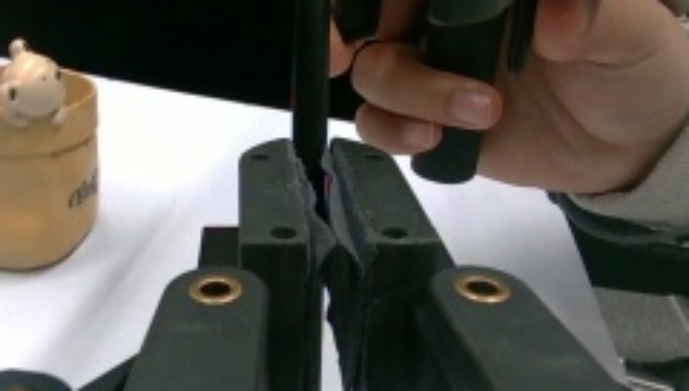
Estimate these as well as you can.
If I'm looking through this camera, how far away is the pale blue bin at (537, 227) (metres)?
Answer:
I can't tell, because I don't see any pale blue bin.
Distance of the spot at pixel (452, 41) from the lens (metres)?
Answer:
0.210 m.
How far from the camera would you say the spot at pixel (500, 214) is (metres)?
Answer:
0.440 m.
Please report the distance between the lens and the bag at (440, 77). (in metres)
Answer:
This photo doesn't show any bag.
